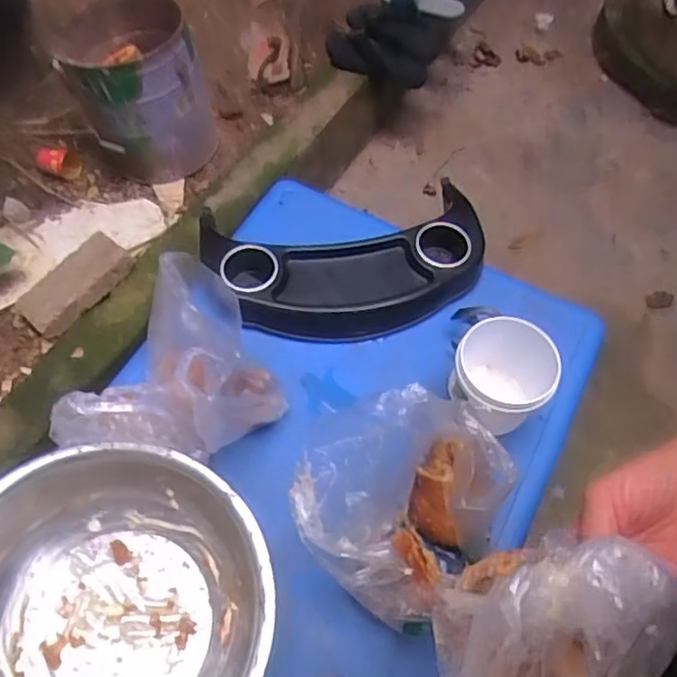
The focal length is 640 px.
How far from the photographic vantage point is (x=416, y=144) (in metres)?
1.537

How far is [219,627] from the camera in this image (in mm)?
724

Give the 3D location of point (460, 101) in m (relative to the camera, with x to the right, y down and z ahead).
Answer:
(0.283, -0.551, 1.482)

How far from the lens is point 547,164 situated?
1570mm

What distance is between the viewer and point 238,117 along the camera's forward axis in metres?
1.479

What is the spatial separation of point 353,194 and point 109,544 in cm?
103.7

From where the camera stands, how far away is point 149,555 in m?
0.772

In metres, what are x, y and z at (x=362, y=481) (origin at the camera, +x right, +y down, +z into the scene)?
(0.025, 0.150, 0.670)

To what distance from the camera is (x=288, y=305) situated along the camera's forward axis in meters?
0.892

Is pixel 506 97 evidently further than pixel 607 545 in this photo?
Yes

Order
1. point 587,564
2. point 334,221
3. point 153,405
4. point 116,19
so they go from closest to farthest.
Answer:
point 587,564, point 153,405, point 334,221, point 116,19

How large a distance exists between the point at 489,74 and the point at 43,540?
1288mm

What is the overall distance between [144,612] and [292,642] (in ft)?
0.573

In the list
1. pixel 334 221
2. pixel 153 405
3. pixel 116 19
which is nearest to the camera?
pixel 153 405

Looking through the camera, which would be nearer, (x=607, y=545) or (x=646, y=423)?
(x=607, y=545)

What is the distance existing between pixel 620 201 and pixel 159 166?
3.557 ft

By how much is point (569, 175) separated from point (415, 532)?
1.137 meters

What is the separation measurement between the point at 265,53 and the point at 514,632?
1466 millimetres

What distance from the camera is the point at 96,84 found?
48.21 inches

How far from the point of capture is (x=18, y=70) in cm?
153.6

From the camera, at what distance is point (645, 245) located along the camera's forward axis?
151.4 cm

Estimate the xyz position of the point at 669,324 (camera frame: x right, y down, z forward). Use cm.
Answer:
(74.5, -3.1, 144.1)

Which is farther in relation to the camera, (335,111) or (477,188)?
(477,188)
